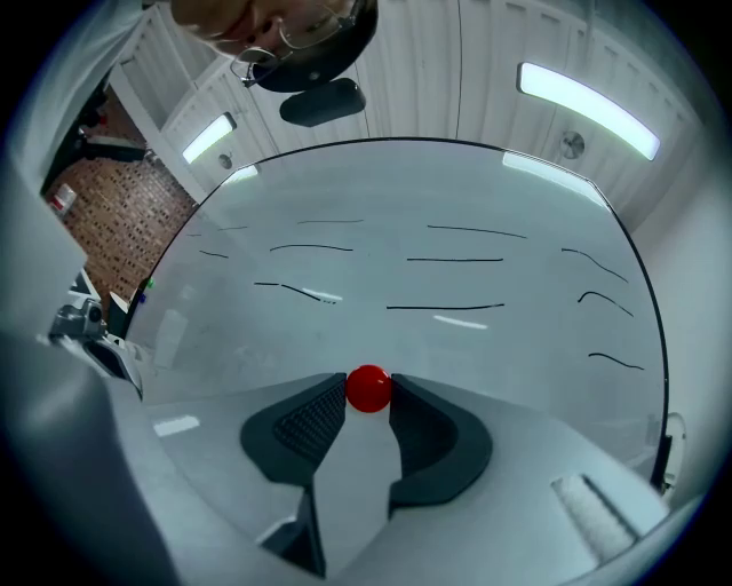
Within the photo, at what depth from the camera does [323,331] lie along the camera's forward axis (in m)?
0.15

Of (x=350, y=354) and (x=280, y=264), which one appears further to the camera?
(x=280, y=264)

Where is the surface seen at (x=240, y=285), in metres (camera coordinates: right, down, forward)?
(-0.163, -0.005, 0.193)

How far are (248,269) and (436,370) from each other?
243mm

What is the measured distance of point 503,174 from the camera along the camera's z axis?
8.74 inches

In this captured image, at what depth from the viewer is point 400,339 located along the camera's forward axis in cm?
13.6

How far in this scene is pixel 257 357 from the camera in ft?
0.48

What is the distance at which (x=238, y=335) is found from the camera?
0.525ft

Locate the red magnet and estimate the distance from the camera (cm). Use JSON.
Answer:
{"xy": [368, 388], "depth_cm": 9.6}

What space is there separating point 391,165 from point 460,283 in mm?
249

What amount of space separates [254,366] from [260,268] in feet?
0.40

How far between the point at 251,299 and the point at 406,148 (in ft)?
1.29

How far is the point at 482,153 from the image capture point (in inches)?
10.28

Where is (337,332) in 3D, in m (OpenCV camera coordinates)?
(-0.026, 0.037, 0.147)

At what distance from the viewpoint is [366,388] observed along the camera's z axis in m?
0.10

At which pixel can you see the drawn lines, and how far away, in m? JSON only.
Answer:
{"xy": [447, 306], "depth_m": 0.141}

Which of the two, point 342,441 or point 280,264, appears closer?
point 342,441

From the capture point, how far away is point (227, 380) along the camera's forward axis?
138 mm
